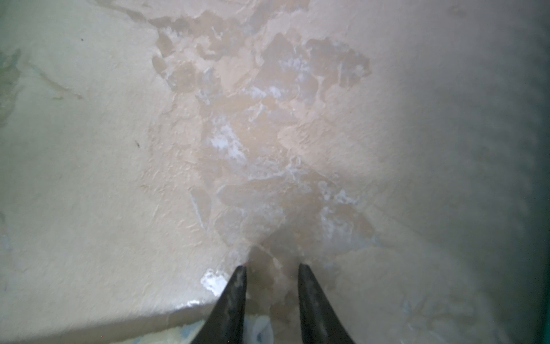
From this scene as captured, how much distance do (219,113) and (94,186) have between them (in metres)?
0.083

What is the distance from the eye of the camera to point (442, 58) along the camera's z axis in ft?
0.345

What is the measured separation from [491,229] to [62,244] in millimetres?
228

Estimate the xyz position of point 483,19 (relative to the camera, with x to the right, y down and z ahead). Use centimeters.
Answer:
(11.6, -7.7, 10.6)

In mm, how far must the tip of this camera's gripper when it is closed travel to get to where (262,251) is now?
13

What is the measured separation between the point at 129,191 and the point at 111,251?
32 millimetres

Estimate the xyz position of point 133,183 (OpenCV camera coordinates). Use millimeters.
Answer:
(-79, 8, 110)

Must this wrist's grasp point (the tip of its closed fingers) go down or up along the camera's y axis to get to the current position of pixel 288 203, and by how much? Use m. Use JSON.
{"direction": "up", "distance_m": 0.034}

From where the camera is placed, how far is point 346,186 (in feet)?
0.333

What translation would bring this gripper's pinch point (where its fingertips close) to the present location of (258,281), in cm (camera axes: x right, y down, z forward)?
(-0.6, 0.4, 0.5)

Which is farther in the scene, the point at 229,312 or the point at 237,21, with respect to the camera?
the point at 237,21

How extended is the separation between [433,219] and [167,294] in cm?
14.2

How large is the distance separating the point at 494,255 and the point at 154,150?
18.3 centimetres

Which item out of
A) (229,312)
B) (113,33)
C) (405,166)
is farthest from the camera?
(113,33)

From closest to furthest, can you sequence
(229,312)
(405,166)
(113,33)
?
1. (229,312)
2. (405,166)
3. (113,33)

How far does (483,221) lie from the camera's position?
0.095m

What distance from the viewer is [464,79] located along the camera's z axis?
0.338ft

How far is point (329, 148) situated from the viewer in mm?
104

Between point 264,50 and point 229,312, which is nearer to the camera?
point 229,312

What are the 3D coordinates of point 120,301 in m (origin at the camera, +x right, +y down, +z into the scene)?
(-0.082, 0.066, 0.104)

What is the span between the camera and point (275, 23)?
0.114 metres

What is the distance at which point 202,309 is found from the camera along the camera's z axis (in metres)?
0.100

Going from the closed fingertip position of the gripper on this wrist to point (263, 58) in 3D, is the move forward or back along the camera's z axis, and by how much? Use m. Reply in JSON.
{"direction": "forward", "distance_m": 0.018}

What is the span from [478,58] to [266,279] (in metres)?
0.157

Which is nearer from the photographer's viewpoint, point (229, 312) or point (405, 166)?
point (229, 312)

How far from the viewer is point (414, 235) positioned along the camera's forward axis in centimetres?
9.7

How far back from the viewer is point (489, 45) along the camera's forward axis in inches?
4.10
